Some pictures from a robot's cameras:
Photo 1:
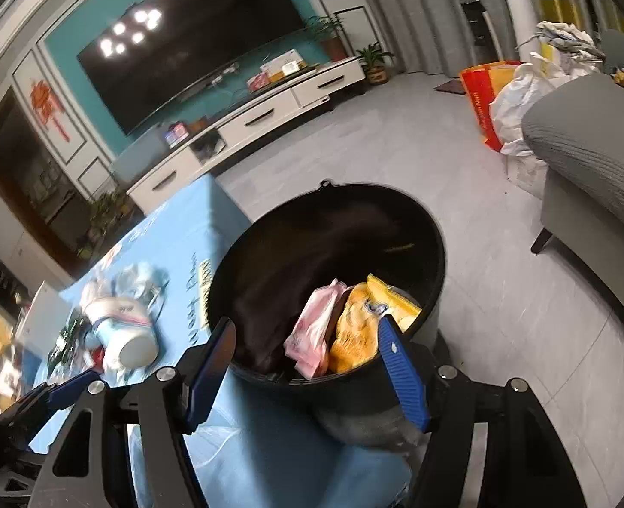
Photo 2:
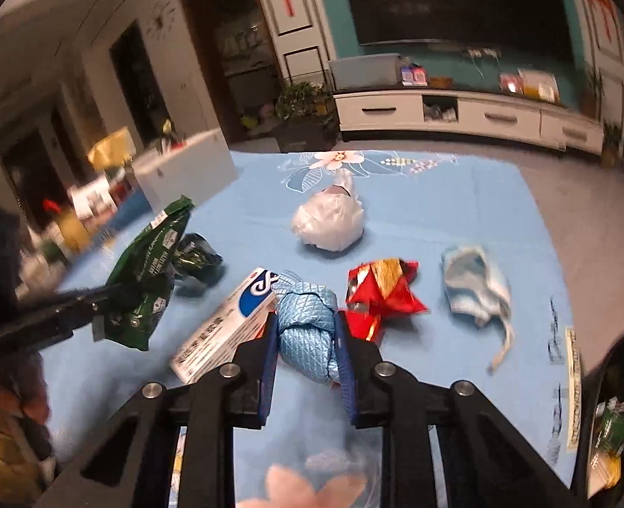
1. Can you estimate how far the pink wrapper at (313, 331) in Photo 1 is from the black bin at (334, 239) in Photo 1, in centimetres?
11.5 cm.
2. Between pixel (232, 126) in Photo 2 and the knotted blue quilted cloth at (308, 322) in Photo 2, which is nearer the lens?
The knotted blue quilted cloth at (308, 322) in Photo 2.
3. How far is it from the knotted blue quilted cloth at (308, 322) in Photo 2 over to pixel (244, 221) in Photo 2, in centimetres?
31.0 cm.
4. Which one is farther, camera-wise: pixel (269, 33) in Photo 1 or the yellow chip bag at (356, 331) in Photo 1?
Pixel (269, 33) in Photo 1.
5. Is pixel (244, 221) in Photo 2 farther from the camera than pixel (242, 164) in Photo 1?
No.
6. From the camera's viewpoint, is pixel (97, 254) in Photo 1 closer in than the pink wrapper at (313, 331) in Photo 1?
No.
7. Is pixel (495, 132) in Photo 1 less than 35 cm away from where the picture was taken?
No.
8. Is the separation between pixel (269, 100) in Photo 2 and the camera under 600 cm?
Yes.
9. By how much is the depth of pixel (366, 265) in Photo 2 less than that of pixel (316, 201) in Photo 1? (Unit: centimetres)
6.3 cm.
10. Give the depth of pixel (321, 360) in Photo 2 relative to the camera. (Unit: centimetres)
10.8 cm.
